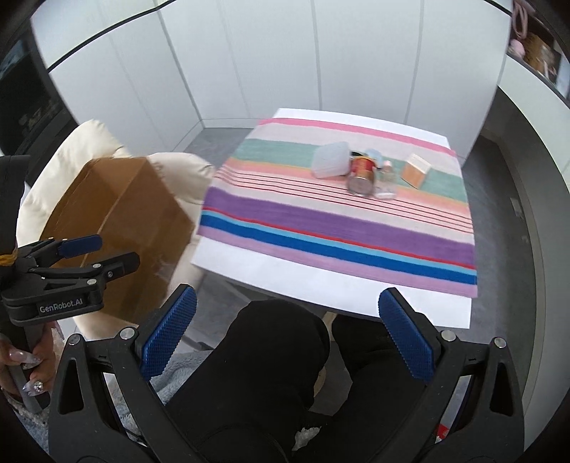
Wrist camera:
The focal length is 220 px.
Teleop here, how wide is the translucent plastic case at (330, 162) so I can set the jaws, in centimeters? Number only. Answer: 8.4
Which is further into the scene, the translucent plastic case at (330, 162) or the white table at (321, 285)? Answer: translucent plastic case
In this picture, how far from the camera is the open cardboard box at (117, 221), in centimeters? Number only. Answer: 26.8
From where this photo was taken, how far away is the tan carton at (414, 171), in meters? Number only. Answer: 0.388
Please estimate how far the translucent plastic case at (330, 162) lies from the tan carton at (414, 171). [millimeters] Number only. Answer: 181
